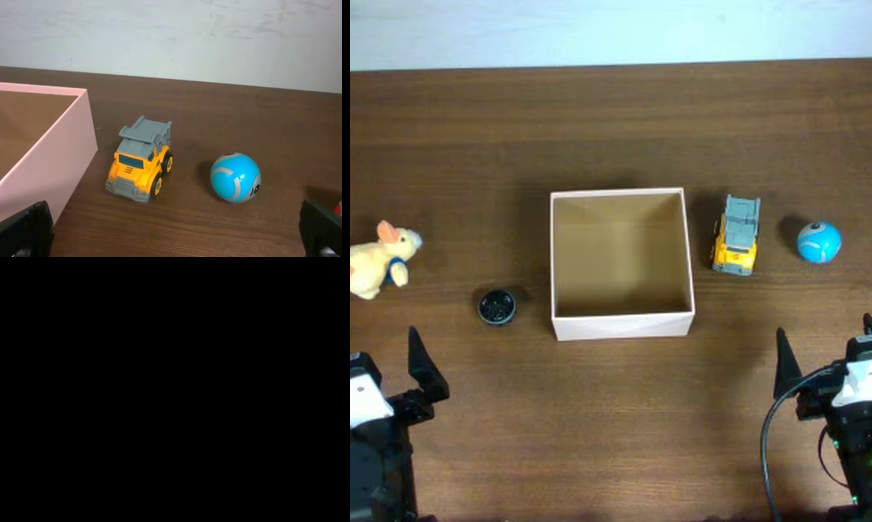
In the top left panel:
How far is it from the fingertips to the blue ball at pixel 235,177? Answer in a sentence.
The blue ball at pixel 235,177 is 194 mm away.
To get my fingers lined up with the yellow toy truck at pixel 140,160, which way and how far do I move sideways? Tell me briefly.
Roughly 34 mm left.
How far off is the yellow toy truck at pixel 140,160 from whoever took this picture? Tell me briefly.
277 mm or so.
